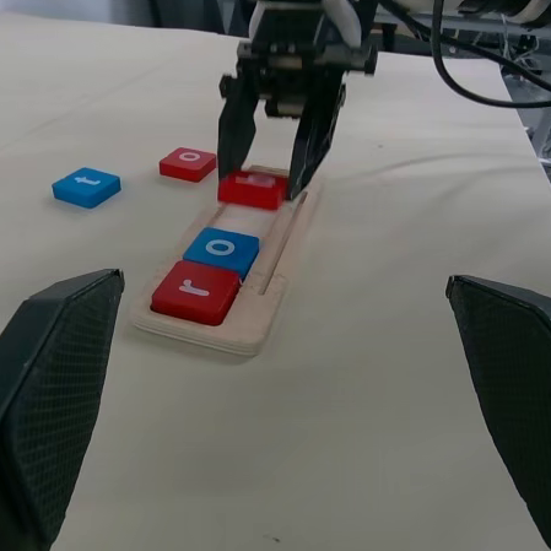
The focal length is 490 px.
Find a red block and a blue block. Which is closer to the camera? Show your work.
Red block: pixel (196, 292), depth ≈ 22.1 cm
Blue block: pixel (87, 188), depth ≈ 31.0 cm
Comparison: 22.1 < 31.0
Closer to the camera: red block
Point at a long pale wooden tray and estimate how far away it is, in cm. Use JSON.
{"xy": [243, 330], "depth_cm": 21.2}
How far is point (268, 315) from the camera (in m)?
0.222
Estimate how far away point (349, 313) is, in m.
0.234
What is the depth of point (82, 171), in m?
0.330
